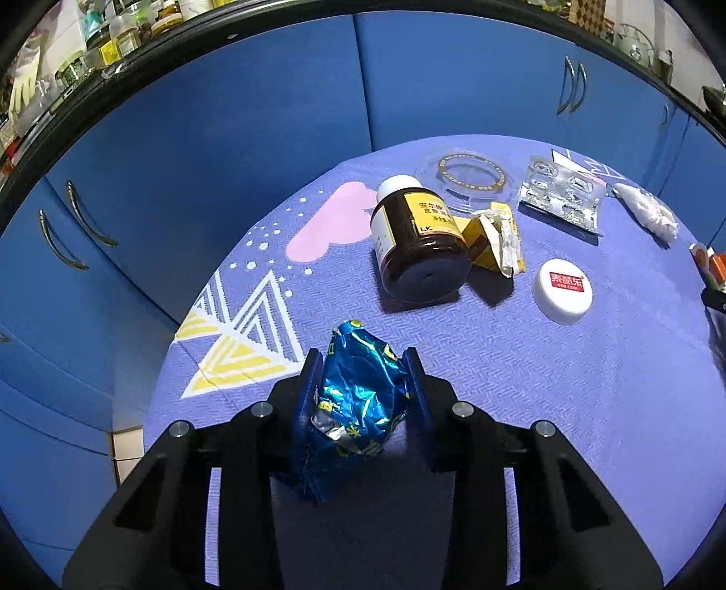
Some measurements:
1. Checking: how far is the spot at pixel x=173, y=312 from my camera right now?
14.7in
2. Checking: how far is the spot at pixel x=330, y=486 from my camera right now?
3.1in
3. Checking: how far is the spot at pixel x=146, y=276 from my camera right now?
11.9in
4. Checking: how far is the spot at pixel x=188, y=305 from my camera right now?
14.8in
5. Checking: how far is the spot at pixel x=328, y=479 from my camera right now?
3.1in
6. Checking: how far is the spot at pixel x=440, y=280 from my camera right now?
5.0in
